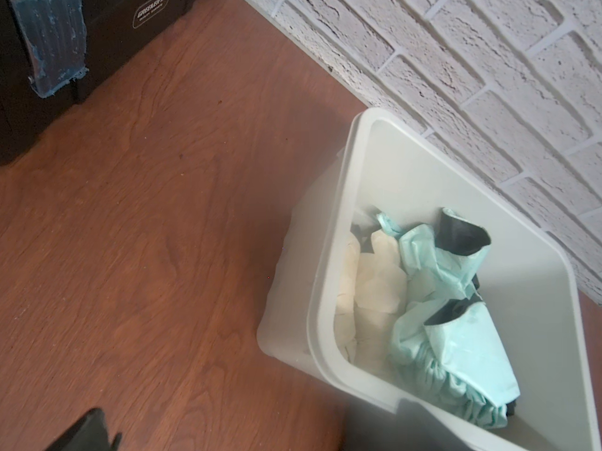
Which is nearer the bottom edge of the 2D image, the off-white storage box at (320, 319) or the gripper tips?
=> the gripper tips
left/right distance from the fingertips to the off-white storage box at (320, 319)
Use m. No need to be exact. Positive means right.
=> +0.04
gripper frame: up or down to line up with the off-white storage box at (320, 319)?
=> down
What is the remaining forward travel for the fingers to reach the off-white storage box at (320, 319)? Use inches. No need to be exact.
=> 3
